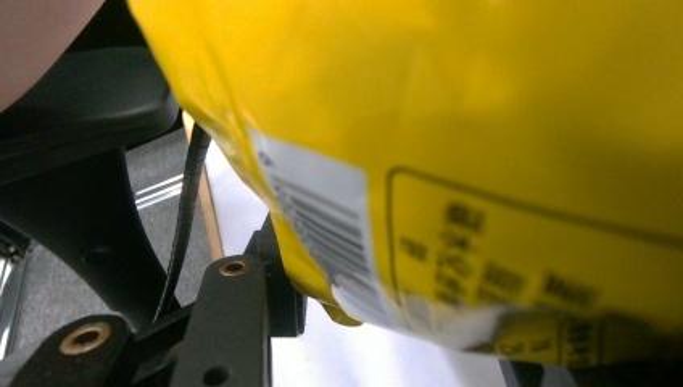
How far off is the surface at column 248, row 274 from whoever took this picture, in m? 0.081
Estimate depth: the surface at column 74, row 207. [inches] 9.6
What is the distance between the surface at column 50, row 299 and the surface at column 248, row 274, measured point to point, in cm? 129.5
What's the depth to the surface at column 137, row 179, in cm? 126.7
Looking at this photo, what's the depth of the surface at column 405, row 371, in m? 0.152
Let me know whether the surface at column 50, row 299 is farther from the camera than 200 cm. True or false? false
